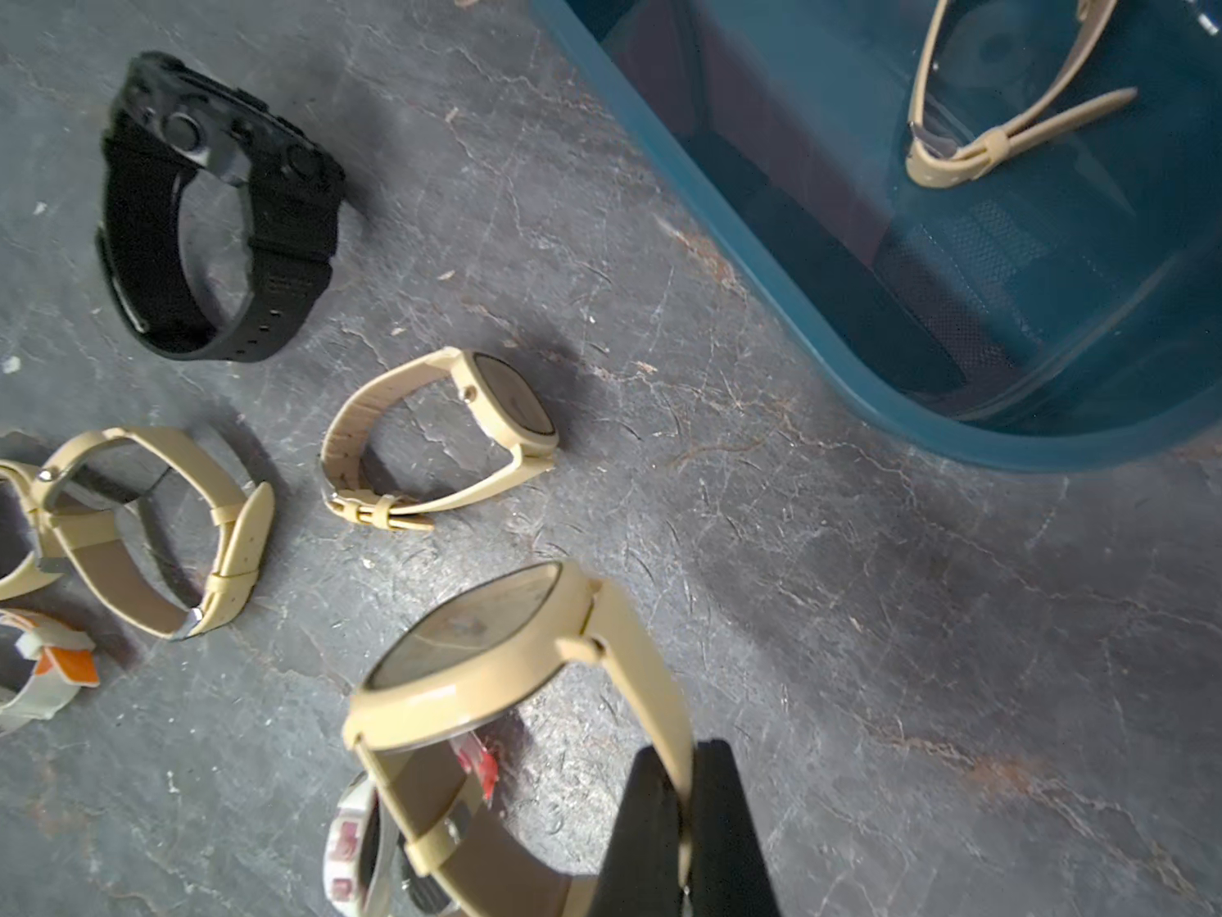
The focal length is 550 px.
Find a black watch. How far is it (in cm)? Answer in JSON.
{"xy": [191, 124], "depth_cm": 15.3}
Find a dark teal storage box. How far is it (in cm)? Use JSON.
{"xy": [1043, 315], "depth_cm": 15.7}
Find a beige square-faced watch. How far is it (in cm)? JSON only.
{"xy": [496, 394], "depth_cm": 15.2}
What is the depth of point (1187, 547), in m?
0.152
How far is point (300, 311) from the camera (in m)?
0.185
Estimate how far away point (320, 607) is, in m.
0.190
